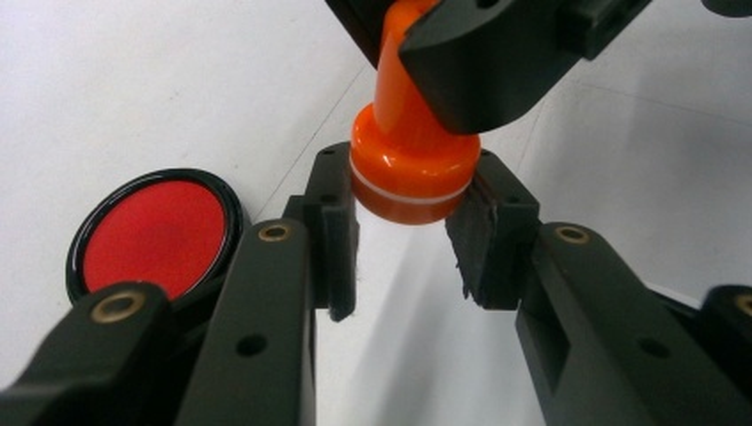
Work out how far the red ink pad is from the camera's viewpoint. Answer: Approximately 15.0 centimeters
